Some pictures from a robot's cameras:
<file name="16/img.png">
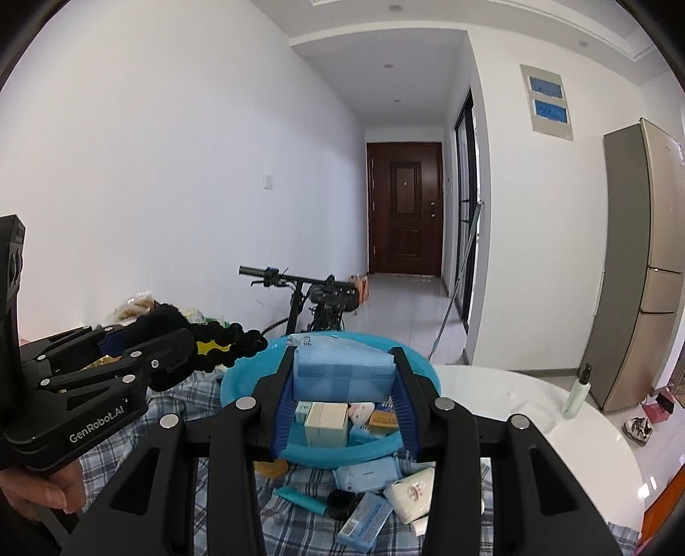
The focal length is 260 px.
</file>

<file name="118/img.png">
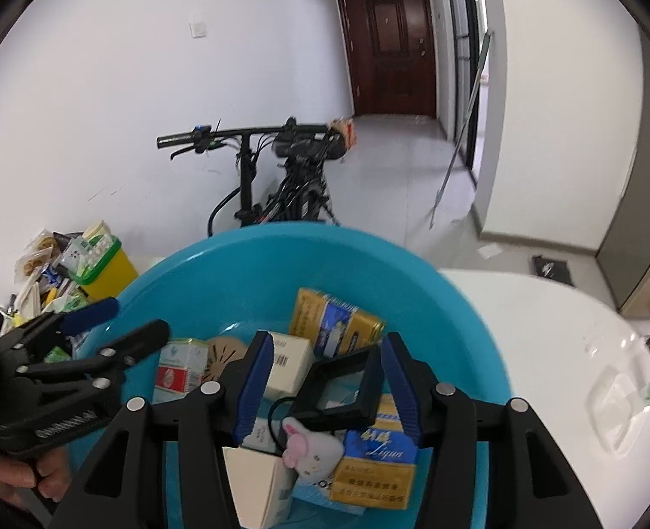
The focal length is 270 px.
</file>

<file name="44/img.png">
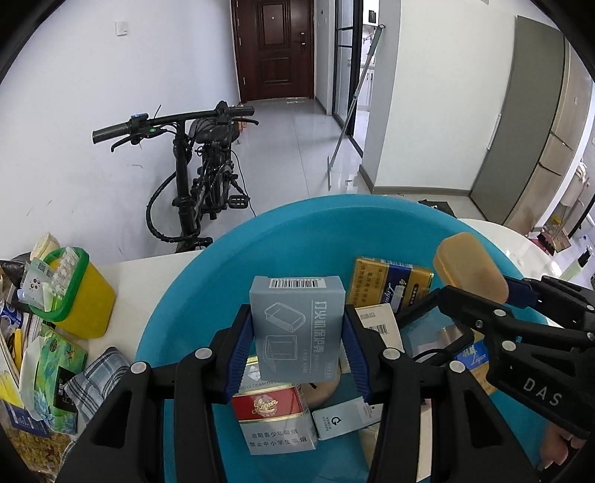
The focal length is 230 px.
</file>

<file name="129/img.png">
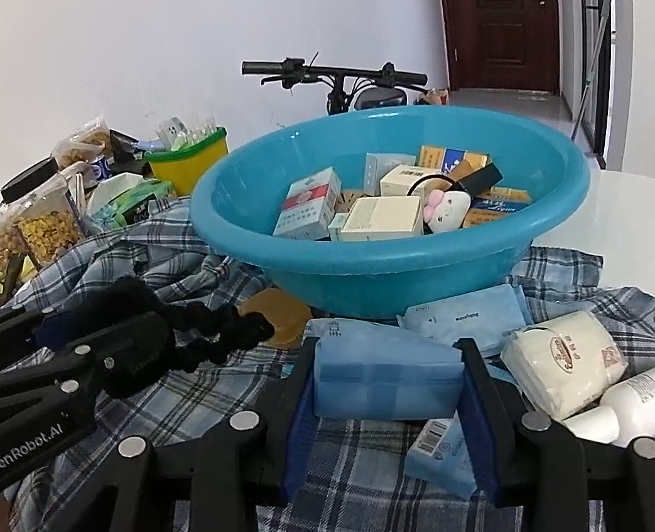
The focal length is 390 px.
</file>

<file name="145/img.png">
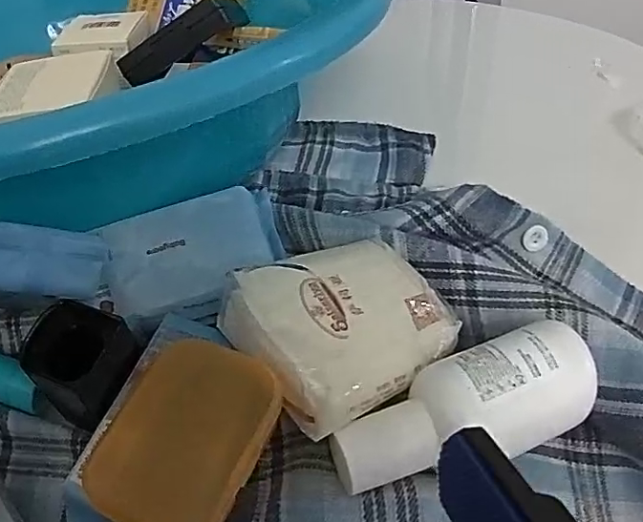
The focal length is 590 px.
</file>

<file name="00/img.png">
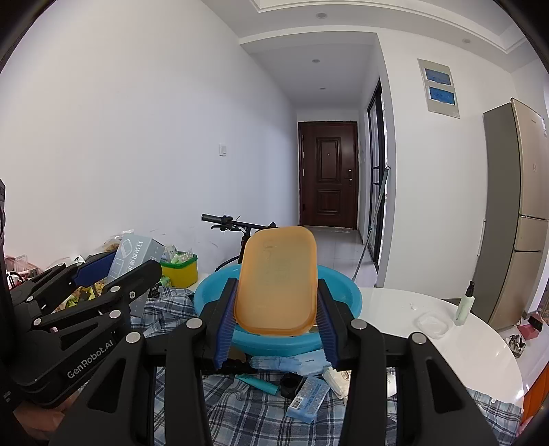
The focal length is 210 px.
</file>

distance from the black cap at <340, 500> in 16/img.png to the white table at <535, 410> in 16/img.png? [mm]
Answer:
406 mm
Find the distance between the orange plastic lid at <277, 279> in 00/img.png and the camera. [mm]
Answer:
102 mm
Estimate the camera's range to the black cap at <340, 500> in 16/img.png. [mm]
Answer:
238 mm
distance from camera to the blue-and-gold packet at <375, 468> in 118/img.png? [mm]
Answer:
134 mm
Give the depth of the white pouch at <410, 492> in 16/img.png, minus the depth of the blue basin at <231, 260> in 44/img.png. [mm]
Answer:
61 mm
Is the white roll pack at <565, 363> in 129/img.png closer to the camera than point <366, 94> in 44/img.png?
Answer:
Yes
